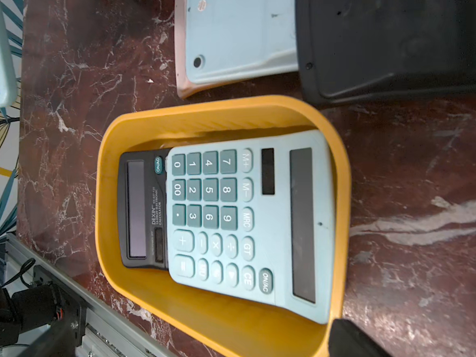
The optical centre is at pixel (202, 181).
<question>what's the x/y/z offset of the light blue calculator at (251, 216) from the fingertips in millimeters? camera axes: x forward, y left, z up</question>
<answer>(117, -39, 23)</answer>
